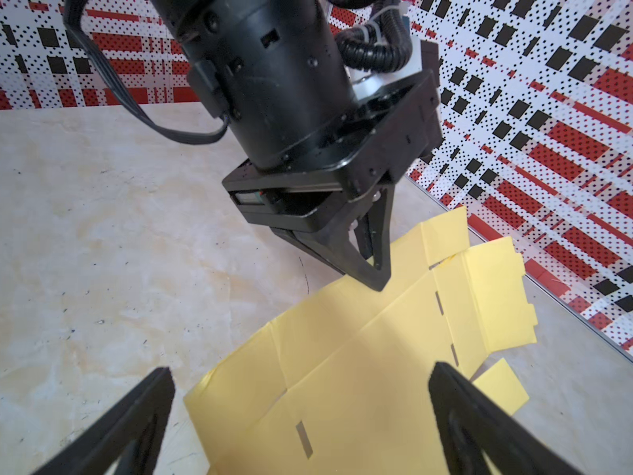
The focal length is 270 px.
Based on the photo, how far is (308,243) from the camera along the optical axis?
0.13m

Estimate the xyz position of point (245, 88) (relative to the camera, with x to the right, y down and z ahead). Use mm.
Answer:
(-26, -51, 95)

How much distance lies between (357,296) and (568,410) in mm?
315

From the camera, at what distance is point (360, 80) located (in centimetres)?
12.1

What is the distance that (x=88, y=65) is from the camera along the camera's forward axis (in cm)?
38.6

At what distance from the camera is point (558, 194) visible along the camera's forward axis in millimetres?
444

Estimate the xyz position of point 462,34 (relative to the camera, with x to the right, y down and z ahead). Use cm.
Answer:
(23.9, -31.4, 45.0)

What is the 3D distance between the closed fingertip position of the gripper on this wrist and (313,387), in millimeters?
56

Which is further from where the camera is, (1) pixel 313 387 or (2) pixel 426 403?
(2) pixel 426 403

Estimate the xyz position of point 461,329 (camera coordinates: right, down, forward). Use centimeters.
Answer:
(12.1, 7.3, 23.6)

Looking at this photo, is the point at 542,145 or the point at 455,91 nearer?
the point at 542,145

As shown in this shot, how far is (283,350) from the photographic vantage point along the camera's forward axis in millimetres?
134

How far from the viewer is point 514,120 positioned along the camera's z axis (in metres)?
0.45

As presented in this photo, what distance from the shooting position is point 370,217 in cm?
16.2

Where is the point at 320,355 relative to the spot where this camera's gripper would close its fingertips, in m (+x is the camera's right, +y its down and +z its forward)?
(0.010, 0.012, 0.053)

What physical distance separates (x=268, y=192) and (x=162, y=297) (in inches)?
7.15

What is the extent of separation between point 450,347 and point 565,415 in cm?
19.9

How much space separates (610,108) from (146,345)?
0.60 m

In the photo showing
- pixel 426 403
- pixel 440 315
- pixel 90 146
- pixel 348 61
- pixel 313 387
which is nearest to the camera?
pixel 348 61

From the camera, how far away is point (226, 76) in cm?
9.4

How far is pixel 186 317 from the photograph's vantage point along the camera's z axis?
0.770 ft

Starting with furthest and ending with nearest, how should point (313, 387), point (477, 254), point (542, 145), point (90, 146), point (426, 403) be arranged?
point (542, 145), point (90, 146), point (477, 254), point (426, 403), point (313, 387)

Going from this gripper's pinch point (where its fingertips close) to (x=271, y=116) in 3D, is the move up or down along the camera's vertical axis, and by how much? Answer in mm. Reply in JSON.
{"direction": "up", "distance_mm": 92}

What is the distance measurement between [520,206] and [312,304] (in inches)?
19.44

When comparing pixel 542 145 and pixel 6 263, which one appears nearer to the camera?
pixel 6 263

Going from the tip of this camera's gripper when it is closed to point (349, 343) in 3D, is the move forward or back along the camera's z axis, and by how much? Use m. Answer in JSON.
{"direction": "forward", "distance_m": 0.067}

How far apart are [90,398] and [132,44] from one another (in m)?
0.48
